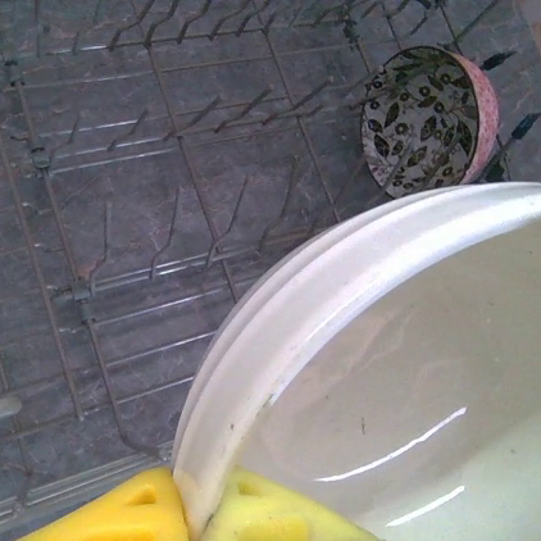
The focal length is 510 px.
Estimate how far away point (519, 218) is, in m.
0.068
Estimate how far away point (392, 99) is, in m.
0.422
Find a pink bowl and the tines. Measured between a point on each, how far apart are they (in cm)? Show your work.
Pink bowl: pixel (430, 118), depth: about 42.2 cm
Tines: pixel (173, 236), depth: about 40.9 cm
Difference in the image plane: about 23.8 cm
Depth difference = 42.2 - 40.9 = 1.3 cm
Straight-line distance = sqrt(difference in the image plane^2 + depth difference^2) = sqrt(23.8^2 + 1.3^2) = 23.8 cm
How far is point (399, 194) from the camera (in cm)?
42.3
